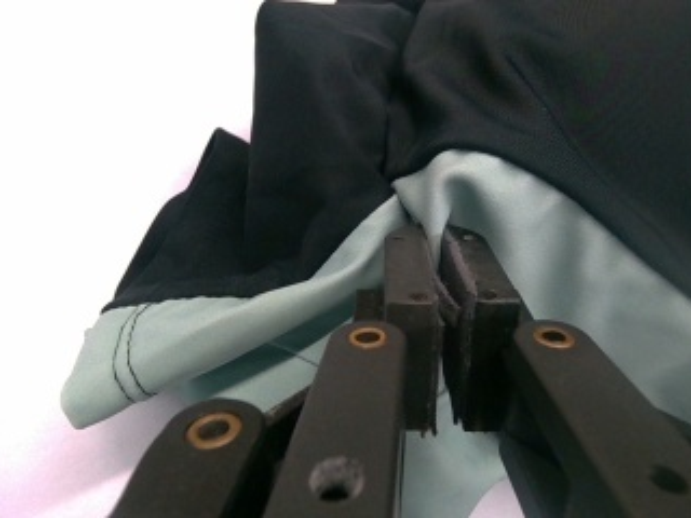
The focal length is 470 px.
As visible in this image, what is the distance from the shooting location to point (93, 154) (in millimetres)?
163

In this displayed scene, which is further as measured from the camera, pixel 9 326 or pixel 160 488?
pixel 9 326

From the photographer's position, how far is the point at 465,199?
11.3cm

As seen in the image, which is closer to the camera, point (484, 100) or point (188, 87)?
point (484, 100)

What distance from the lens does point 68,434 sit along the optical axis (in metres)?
0.130

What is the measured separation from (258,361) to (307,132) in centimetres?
6.9

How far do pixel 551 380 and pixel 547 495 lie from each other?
18mm

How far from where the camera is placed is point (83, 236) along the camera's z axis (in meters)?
0.152

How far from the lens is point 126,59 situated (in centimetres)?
18.0

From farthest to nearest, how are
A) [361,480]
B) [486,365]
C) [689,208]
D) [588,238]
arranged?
[689,208] → [588,238] → [486,365] → [361,480]

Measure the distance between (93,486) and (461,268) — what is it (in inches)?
4.40

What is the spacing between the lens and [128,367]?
10.3 centimetres

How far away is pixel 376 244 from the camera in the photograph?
0.400 feet

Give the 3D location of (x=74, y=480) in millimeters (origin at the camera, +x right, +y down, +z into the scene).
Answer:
(-70, 57, 127)

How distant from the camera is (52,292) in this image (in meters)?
0.143

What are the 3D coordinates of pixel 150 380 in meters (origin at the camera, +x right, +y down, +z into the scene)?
(-0.042, 0.026, 0.104)

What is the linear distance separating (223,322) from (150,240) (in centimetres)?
6.0
